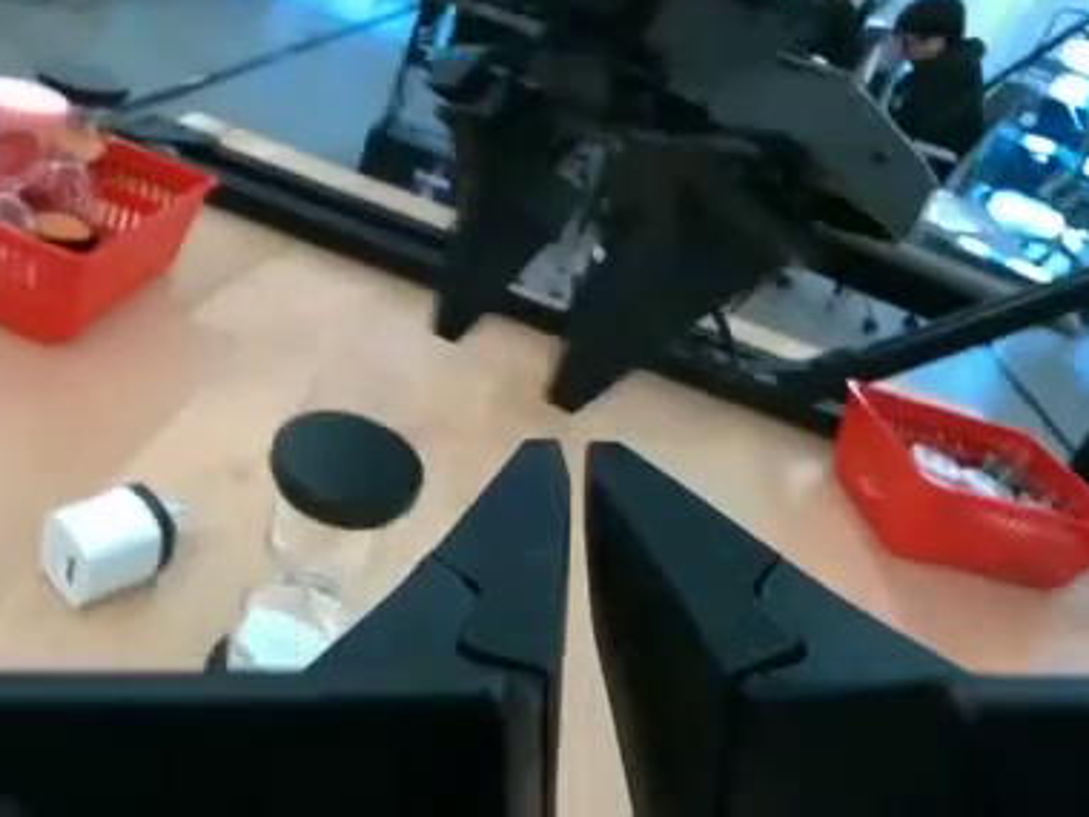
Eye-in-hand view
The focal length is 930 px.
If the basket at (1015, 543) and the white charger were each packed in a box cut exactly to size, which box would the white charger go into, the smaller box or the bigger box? The smaller box.
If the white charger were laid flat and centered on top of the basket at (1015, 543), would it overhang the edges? No.
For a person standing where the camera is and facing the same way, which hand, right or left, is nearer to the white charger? Left.
